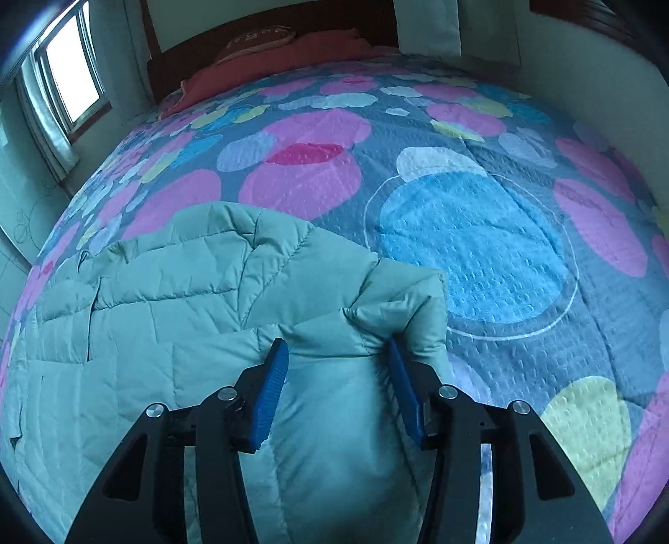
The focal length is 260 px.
Range to the point at (466, 140)?
Maybe 233 mm.

How far away from the viewer does the point at (322, 423) sit?
95 mm.

please estimate depth for the point at (485, 306)
The camera is 127 mm from the point at (485, 306).

Looking at this photo, is the point at (268, 210) or the point at (448, 286) farther from where the picture was taken?
I think the point at (268, 210).

